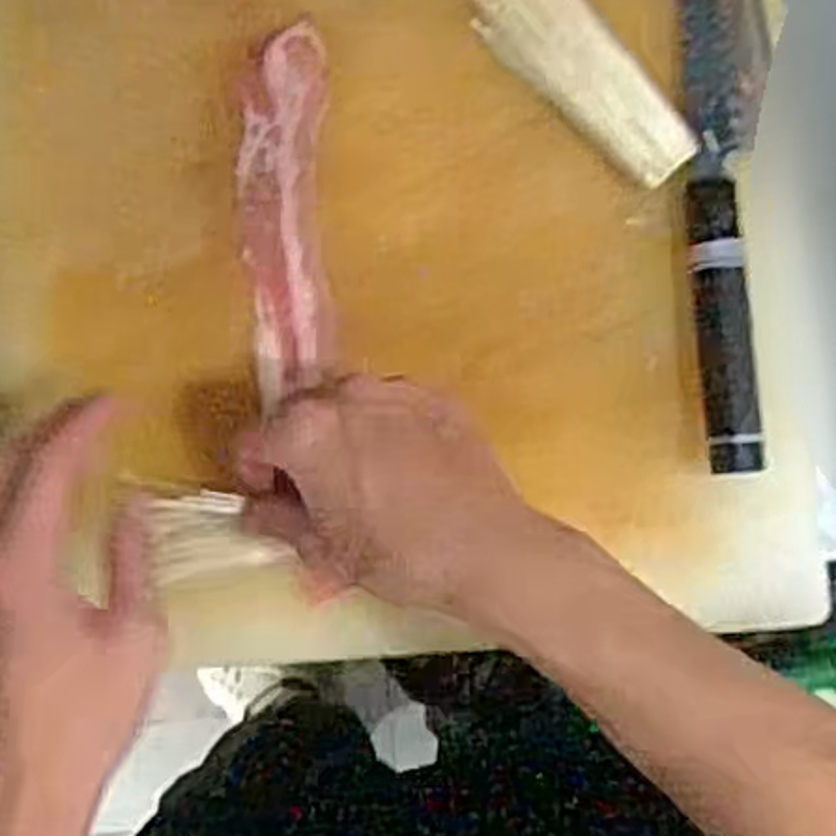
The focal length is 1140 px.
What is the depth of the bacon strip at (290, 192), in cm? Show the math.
Edges: (278, 34), (288, 391)
True size: about 17.4 cm
Size in the image = sqrt((288 - 278)^2 + (391 - 34)^2) = 357 px
Depth = focal length * true size / size in the image = 1140 * 17.4 / 357 = 55.6 cm
